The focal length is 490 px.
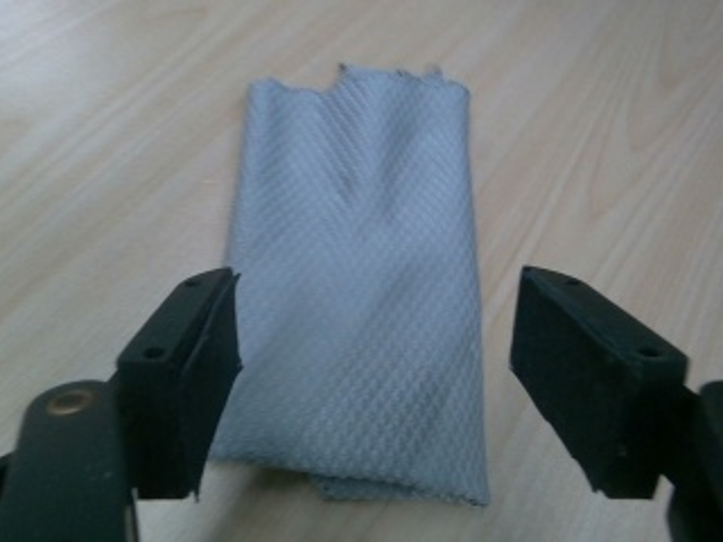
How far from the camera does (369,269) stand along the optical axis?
14.4 cm

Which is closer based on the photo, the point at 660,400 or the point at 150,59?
the point at 660,400

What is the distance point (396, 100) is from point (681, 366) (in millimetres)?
129

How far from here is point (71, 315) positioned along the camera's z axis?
13.3 cm

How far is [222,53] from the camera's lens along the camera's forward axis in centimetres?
18.5

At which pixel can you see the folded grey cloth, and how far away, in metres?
(358, 281), 0.142 metres

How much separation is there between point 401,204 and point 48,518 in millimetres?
127

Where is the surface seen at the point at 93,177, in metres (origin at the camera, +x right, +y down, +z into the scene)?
(-0.087, -0.030, 0.153)

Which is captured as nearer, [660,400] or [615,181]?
[660,400]

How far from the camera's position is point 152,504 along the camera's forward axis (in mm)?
115

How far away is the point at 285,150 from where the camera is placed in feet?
0.521

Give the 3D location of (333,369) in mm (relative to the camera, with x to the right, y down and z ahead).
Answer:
(-8, 26, 129)

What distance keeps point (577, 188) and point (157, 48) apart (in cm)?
16.5

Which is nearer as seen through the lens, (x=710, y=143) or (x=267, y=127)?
(x=267, y=127)

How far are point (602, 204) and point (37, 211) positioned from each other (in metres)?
0.190

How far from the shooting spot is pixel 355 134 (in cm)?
16.4

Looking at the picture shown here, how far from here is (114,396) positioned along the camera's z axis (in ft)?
0.208

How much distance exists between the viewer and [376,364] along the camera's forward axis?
0.429 ft
